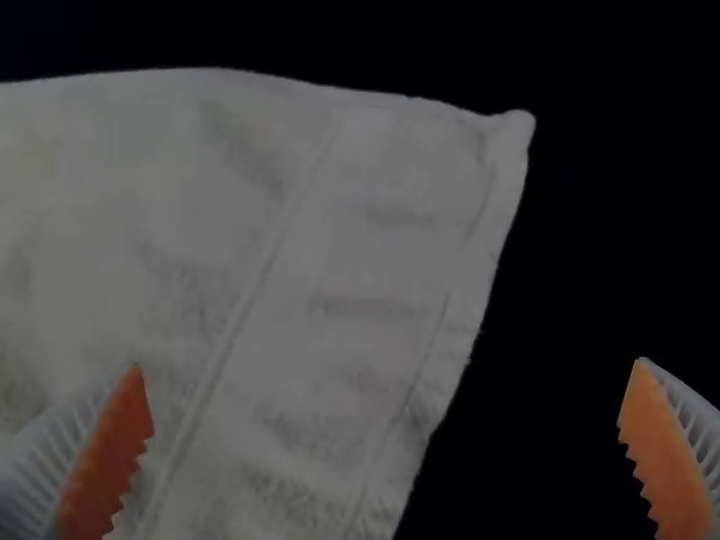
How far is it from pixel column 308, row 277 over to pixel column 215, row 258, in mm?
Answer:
41 mm.
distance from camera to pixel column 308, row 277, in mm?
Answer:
246 mm.
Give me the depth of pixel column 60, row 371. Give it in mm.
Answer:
256 mm.
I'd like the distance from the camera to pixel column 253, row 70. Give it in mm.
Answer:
301 mm.
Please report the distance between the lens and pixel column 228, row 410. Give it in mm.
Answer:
232 mm.
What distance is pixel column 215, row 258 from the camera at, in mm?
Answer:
259 mm.
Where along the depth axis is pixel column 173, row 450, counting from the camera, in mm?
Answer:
230 mm.
